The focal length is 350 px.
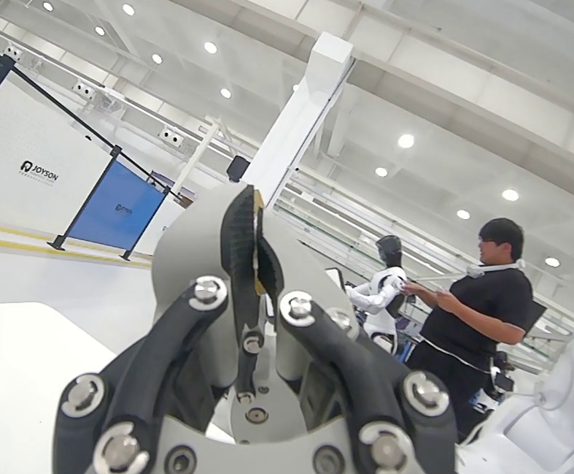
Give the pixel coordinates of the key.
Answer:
[260, 285]

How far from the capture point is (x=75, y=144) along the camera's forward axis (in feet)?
9.278

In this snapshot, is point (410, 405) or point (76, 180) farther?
point (76, 180)

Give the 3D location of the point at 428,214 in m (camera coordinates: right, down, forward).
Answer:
(2.856, -0.459, 7.163)

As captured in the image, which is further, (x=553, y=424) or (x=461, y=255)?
(x=461, y=255)

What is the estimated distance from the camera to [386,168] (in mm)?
6921

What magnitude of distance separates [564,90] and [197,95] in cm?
629.5

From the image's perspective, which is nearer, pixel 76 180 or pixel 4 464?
pixel 4 464

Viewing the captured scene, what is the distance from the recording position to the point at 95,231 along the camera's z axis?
12.199 feet

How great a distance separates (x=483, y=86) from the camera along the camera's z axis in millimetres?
4683

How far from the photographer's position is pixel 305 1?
4.977 m

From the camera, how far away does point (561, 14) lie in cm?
392.8

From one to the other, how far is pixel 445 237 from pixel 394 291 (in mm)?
5082

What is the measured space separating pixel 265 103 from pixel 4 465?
7.270m

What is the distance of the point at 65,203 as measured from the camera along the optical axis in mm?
3041

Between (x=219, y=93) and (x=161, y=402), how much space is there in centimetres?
774.1

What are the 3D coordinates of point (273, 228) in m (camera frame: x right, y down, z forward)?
(-0.005, -0.003, 0.139)

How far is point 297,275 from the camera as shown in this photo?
0.117 metres
